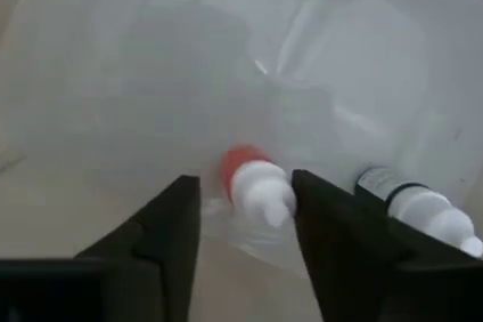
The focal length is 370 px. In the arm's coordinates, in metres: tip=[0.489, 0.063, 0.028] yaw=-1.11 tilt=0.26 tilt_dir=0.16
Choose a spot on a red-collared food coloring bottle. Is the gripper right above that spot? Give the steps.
Red-collared food coloring bottle: at (255, 185)
Spot straight below the gripper: (248, 183)
Gap right in the image: about 0.000 m
Gap up in the image: about 0.004 m
Image right, in the arm's axes = (cos(yaw), sin(yaw)) = (cos(-1.11), sin(-1.11)) = (0.445, -0.896)
Image up, in the arm's axes = (-sin(yaw), cos(yaw)) = (0.896, 0.445)
Move = gap right * image right + gap up * image up = 0.000 * (0.445, -0.896) + 0.004 * (0.896, 0.445) = (0.004, 0.002) m
Goal = tip + move = (0.489, 0.063) + (0.004, 0.002) = (0.493, 0.065) m
Distance to move = sqrt(0.004^2 + 0.002^2) = 0.004 m
Lined up (within 0.02 m)? 0.004 < 0.02, so yes
